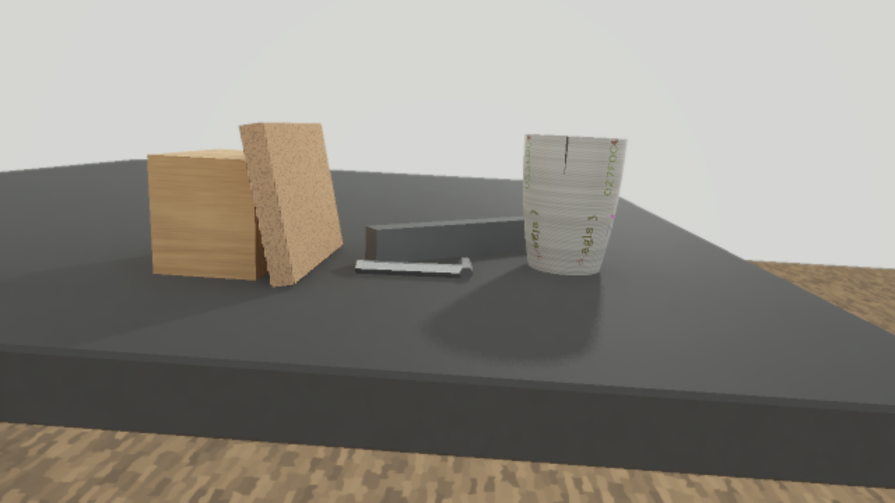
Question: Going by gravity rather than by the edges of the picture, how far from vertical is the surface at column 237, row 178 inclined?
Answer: Around 0°.

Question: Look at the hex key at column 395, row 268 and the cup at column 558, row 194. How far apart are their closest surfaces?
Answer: Around 0.038 m.

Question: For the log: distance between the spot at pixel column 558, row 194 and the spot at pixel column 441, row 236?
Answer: Around 0.079 m.

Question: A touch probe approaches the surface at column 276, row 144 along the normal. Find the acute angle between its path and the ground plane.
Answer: Around 11°.

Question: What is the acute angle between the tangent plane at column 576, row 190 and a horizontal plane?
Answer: Around 86°.

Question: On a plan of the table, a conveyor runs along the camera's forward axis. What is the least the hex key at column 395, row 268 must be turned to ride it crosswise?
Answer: Around 0°.

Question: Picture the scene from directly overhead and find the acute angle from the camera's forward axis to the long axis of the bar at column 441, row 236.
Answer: Around 54°.

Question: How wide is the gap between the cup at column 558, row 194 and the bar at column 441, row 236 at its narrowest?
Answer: Around 0.023 m.

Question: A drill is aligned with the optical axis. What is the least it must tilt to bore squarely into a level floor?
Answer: Around 78°.

